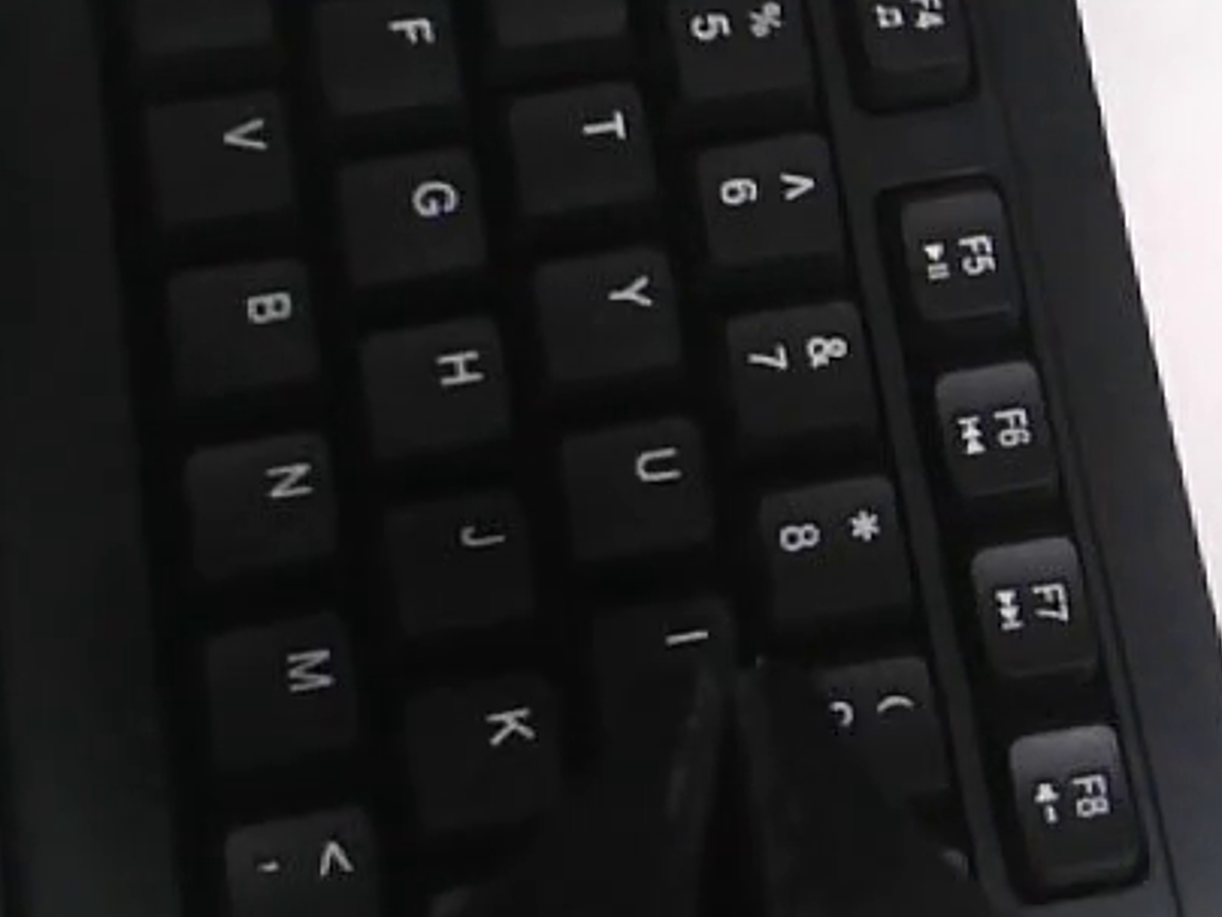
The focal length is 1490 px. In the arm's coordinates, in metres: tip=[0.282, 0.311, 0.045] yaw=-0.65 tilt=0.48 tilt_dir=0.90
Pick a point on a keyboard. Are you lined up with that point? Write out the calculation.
Keyboard: pixel (349, 222)
Going straight down, the gripper lands at: (712, 812)
Error right in the image ≈ -0.039 m
Error up in the image ≈ 0.060 m
Image right, in the arm's axes = (cos(yaw), sin(yaw)) = (cos(-0.65), sin(-0.65)) = (0.796, -0.605)
Image up, in the arm's axes = (-sin(yaw), cos(yaw)) = (0.605, 0.796)
Move = error right × image right + error up × image up = -0.039 × (0.796, -0.605) + 0.060 × (0.605, 0.796) = (0.005, 0.071) m
New position = tip + move = (0.282, 0.311) + (0.005, 0.071) = (0.287, 0.382) m
Distance to move = √(0.005² + 0.071²) = 0.071 m
Lined up (within 0.02 m)? 0.071 ≥ 0.02, so no
